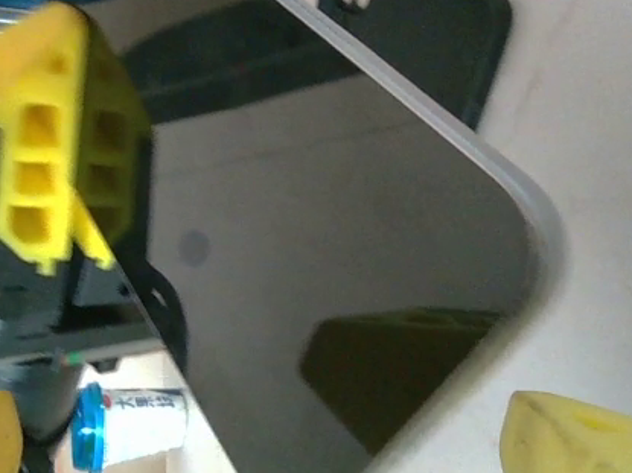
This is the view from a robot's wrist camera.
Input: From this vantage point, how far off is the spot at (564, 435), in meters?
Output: 0.082 m.
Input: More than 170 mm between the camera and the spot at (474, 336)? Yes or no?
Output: No.
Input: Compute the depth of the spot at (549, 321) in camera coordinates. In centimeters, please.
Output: 22.9 cm.
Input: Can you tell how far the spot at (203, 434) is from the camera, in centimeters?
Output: 60.3 cm.
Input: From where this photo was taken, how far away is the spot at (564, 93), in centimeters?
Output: 22.1 cm.
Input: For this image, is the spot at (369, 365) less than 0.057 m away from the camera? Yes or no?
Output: No.
